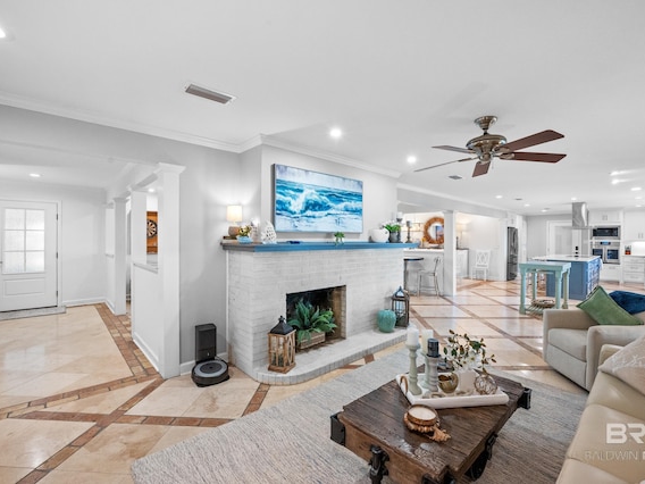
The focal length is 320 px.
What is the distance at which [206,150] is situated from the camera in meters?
3.50

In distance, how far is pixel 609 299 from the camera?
295 cm

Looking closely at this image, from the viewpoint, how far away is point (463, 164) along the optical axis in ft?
14.7

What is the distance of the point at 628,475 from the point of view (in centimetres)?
117

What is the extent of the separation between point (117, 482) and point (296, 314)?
2.19 m

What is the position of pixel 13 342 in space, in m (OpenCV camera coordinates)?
(-3.99, 1.30, 4.26)

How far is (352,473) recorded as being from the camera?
185 centimetres

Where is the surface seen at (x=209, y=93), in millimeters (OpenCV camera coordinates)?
(-844, -1114, 2418)

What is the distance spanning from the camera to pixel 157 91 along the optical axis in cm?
241

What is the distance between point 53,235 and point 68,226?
28 centimetres

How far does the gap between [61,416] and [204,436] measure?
127 cm

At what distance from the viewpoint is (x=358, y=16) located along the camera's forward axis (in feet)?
5.12

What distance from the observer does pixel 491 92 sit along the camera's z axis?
2.30 metres

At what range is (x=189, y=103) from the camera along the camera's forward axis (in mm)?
2620

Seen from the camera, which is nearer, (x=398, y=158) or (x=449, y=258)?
(x=398, y=158)

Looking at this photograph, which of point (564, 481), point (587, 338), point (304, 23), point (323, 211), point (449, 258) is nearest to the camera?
point (564, 481)

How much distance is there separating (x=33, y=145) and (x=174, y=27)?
1887mm

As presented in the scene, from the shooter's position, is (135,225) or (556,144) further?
(135,225)

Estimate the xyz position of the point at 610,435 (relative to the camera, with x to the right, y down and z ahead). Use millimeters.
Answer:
(1350, 907, 1427)

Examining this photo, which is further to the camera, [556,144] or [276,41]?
[556,144]

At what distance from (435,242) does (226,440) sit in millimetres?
9237

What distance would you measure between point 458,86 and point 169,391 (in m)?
3.51

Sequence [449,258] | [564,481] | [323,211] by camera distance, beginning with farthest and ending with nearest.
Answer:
[449,258]
[323,211]
[564,481]
